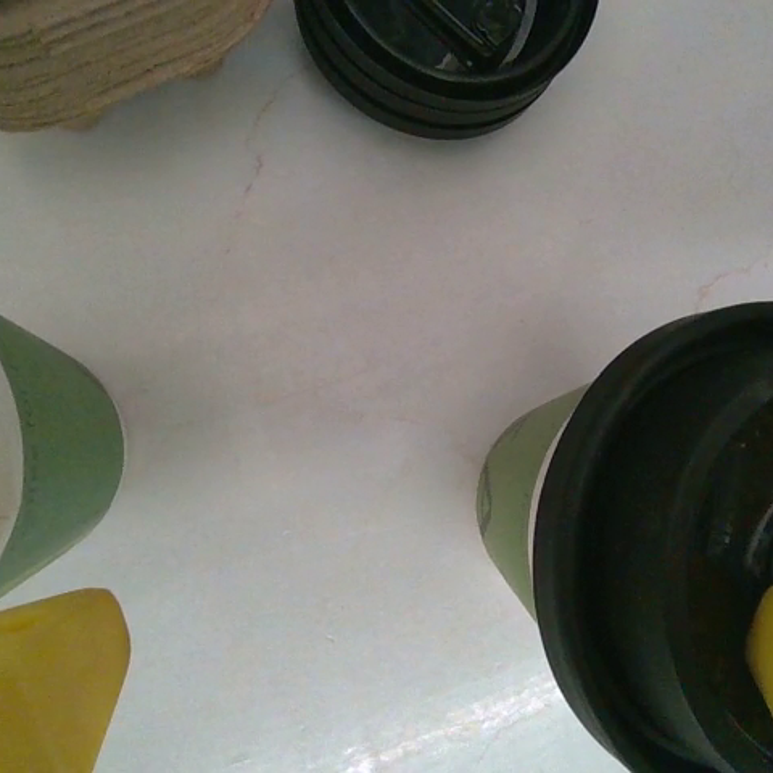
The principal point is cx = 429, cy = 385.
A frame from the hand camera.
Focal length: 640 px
Q: How is the black lid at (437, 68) positioned relative to the gripper's fingertips? Answer with x, y, z in cm, where the camera axes are x right, y down, z forward.
A: 0.1, -13.0, 9.6
Q: From the gripper's fingertips, what is the position of the paper cup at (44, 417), in cm? Axes: x right, y down, z forward.
A: -6.9, -2.9, 1.7
